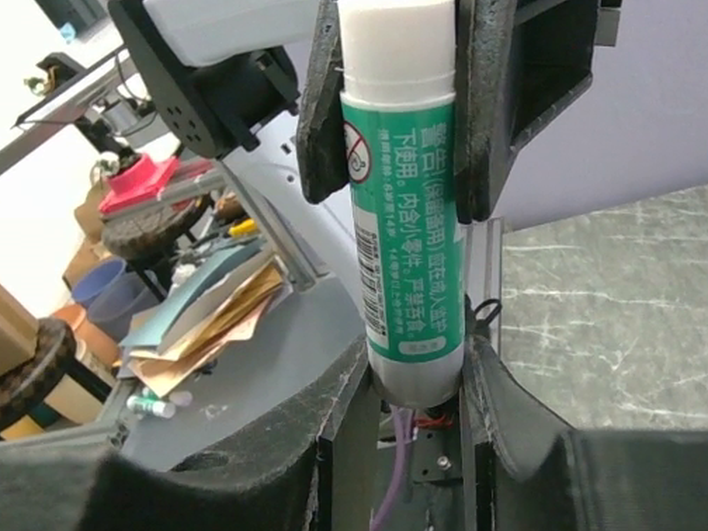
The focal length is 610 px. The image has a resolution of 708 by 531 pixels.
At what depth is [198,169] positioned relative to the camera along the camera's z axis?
1.436 metres

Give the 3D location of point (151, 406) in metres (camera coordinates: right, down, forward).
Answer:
(-0.261, 0.185, 0.844)

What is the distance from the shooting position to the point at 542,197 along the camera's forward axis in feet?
2.560

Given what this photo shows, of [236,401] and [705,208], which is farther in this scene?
[236,401]

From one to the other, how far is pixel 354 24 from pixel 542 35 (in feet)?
0.220

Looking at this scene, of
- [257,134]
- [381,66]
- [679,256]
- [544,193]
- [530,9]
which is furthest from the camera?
[544,193]

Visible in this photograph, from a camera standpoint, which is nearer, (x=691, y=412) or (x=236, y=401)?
(x=691, y=412)

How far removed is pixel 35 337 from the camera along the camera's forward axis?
1511 mm

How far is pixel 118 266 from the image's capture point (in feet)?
8.940

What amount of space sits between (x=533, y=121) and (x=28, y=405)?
5.044ft

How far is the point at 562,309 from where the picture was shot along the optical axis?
656mm

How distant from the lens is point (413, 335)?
0.109m

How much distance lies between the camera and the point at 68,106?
2.803 ft

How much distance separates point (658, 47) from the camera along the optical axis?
2.066 ft

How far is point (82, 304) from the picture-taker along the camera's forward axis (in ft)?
8.693

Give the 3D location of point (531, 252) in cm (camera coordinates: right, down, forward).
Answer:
(22.6, -1.7, 75.2)

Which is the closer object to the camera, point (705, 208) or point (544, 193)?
point (705, 208)

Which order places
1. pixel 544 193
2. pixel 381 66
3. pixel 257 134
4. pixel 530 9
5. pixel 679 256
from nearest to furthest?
1. pixel 381 66
2. pixel 530 9
3. pixel 257 134
4. pixel 679 256
5. pixel 544 193

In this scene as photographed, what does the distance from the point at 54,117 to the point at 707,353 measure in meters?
0.827

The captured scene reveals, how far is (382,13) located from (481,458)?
0.063 meters

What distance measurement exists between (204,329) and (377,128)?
0.764m

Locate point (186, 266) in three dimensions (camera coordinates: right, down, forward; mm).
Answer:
(-280, 2, 1094)

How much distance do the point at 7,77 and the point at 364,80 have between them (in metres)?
3.557
